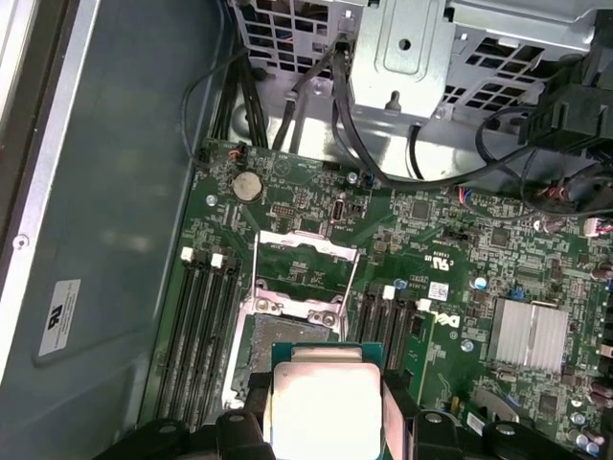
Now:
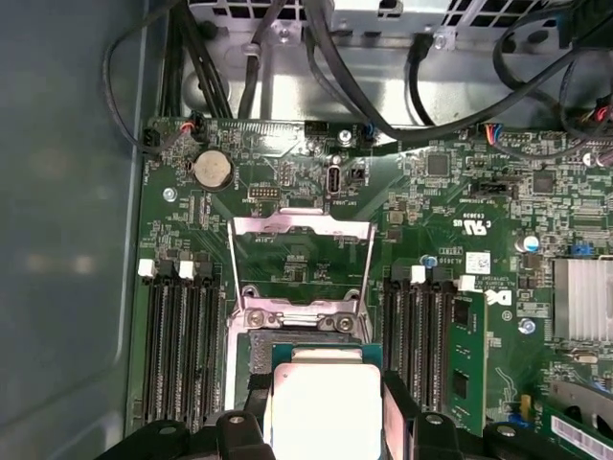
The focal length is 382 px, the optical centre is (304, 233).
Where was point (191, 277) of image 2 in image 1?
[219, 266]
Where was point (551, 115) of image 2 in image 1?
[517, 185]
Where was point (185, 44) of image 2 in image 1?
[240, 82]
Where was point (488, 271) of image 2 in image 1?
[444, 299]
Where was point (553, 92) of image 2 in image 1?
[517, 169]
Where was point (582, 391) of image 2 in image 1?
[492, 397]
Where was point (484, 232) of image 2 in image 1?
[447, 268]
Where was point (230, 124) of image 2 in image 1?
[266, 153]
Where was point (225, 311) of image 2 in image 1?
[239, 296]
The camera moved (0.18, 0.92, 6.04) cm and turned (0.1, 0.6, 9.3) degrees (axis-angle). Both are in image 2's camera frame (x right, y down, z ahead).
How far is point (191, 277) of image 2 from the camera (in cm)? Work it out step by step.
In image 1: (219, 266)
Lens distortion: small
Without the rotation = (219, 266) rotated by (-0.1, -0.6, -9.3) degrees = (221, 280)
Shift in x = 221 − 191 = 30 px
Pixels from centre = 221 − 304 = -83 px
Depth = (focal length × move right − pixels from centre × move ahead) / shift = (382 × 0.18 − (-83) × 6.04) / 30 = (68.76 − (-501.32)) / 30 = 570.08 / 30 = 19.0 cm
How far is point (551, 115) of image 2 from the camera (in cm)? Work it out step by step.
In image 1: (517, 185)
Lens distortion: small
Without the rotation = (517, 185) rotated by (-0.1, -0.6, -9.3) degrees = (501, 153)
Shift in x = 501 − 551 = -50 px
Pixels from centre = 501 − 304 = 197 px
Depth = (focal length × move right − pixels from centre × move ahead) / shift = (382 × 0.18 − 197 × 6.04) / (-50) = (68.76 − 1189.88) / (-50) = -1121.12 / (-50) = 22.4 cm
